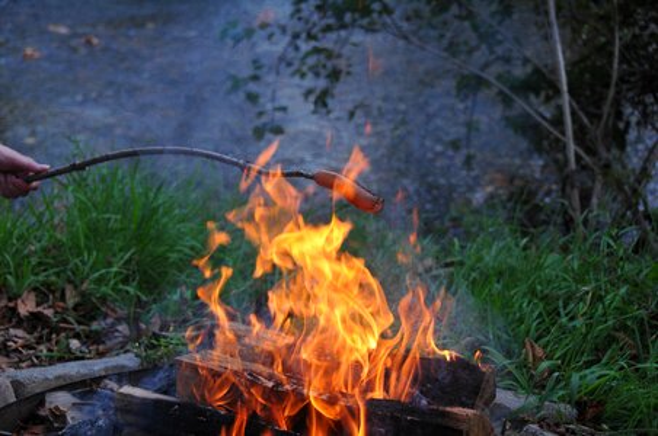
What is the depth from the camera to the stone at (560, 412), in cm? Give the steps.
Edge pixels: (538, 412), (577, 416)
Actual size across the view ≈ 14.7 cm
Apparent size = √((577 − 538)² + (416 − 412)²) = 39 px
Focal length ≈ 880 px
Depth = focal length × actual size ÷ apparent size = 880 × 14.7 ÷ 39 = 331.7 cm
